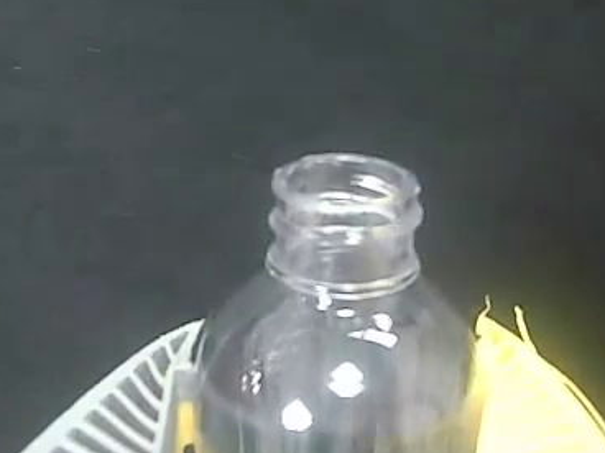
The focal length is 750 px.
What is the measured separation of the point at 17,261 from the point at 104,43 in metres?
0.085

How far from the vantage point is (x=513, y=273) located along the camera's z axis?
26.3cm

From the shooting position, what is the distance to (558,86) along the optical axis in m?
0.257

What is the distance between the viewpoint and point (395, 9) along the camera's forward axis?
25.7cm

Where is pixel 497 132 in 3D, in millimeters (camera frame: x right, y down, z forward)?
(68, -33, 259)

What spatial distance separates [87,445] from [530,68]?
0.684ft

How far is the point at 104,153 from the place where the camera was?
0.269 m

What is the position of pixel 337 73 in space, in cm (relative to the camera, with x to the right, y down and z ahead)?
(1.2, -5.3, 26.0)

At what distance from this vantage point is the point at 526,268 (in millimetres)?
263

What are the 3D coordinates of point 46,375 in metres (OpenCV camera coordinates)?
(-0.095, 0.056, 0.280)

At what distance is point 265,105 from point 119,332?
9.9 cm

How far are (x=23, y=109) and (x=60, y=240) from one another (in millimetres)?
48

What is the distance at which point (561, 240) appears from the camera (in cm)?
26.1

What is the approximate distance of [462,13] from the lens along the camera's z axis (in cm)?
25.6

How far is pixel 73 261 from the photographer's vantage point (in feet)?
0.902

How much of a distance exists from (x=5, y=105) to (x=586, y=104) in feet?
0.666

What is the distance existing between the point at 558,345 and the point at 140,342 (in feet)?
0.497

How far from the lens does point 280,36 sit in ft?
0.850
